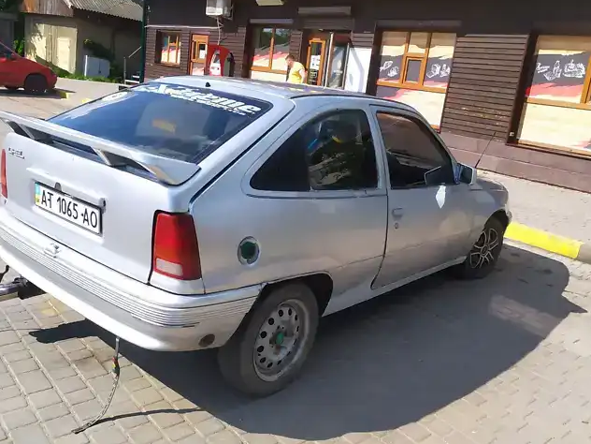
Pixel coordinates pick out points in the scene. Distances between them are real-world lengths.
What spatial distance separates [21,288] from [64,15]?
30.4 meters

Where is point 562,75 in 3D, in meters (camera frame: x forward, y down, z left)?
(9.72, -2.64, -4.82)

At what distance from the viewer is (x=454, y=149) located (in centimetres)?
1097

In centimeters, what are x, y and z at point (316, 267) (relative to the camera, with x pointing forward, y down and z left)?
(312, 26, -12)

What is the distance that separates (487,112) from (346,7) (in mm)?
4440

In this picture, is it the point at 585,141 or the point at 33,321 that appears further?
the point at 585,141

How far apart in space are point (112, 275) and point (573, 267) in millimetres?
5267

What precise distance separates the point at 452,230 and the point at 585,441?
5.91 feet

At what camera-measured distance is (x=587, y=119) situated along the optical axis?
9.48 metres

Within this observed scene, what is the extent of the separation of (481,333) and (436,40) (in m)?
8.75

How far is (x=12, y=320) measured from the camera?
3642mm

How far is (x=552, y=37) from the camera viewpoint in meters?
9.76

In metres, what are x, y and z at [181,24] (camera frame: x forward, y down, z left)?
(18.38, -6.64, 3.83)

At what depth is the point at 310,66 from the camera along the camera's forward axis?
14412 mm

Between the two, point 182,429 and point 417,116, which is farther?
point 417,116

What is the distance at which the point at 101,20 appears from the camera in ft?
98.5

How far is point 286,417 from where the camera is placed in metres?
3.00

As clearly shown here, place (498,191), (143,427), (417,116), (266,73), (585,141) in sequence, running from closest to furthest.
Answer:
1. (143,427)
2. (417,116)
3. (498,191)
4. (585,141)
5. (266,73)

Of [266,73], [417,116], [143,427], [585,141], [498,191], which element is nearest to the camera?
[143,427]

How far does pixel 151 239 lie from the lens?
2560mm

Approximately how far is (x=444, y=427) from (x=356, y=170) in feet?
5.15

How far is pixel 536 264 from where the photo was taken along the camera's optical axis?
6019mm

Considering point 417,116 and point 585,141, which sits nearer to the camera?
point 417,116
